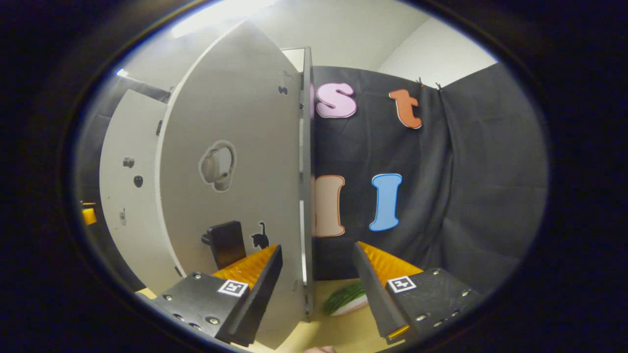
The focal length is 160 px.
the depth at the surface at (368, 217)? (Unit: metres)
Approximately 0.685 metres.

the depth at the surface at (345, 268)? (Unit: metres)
Approximately 0.717 metres.

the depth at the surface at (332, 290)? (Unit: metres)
Approximately 0.638 metres.

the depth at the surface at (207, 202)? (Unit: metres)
Approximately 0.106 metres.

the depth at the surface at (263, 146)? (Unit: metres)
Approximately 0.190 metres.

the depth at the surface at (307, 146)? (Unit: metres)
Approximately 0.302 metres.

